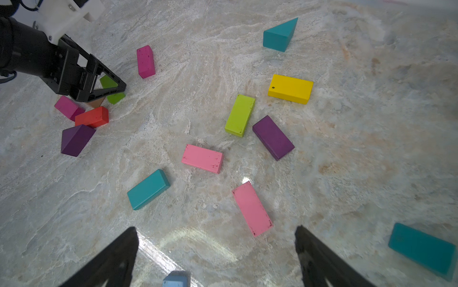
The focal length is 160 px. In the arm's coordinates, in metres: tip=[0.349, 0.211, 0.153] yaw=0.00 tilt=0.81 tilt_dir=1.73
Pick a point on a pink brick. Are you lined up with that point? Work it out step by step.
Pink brick: pixel (252, 208)
Spot straight below the gripper: (236, 217)
Error right in the image: about 0.023 m
Error up in the image: about 0.011 m
Image right, in the arm's axes = (cos(yaw), sin(yaw)) = (cos(0.00), sin(0.00)) = (1.000, 0.000)
Image up, in the arm's axes = (-sin(yaw), cos(yaw)) = (0.000, 1.000)
Move = error right * image right + error up * image up = 0.023 * (1.000, 0.000) + 0.011 * (0.000, 1.000) = (0.023, 0.011) m
New position = tip + move = (0.349, 0.211) + (0.023, 0.011) = (0.372, 0.222) m
Distance to move = sqrt(0.023^2 + 0.011^2) = 0.025 m
Lined up (within 0.02 m)? 0.025 >= 0.02, so no
